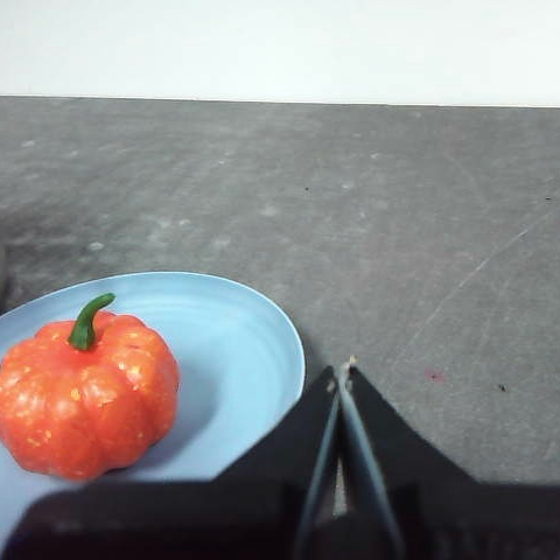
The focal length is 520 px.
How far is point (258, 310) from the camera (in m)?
0.326
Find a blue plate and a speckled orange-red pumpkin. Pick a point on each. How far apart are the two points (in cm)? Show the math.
Blue plate: pixel (233, 343), depth ≈ 32.0 cm
Speckled orange-red pumpkin: pixel (76, 413), depth ≈ 21.8 cm
Offset across the image ≈ 4.7 cm
Depth offset = 32.0 - 21.8 = 10.2 cm
Straight-line distance = √(offset across the image² + depth offset²) = √(4.7² + 10.2²) = 11.2 cm
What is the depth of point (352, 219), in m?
0.457
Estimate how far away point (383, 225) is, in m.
0.445
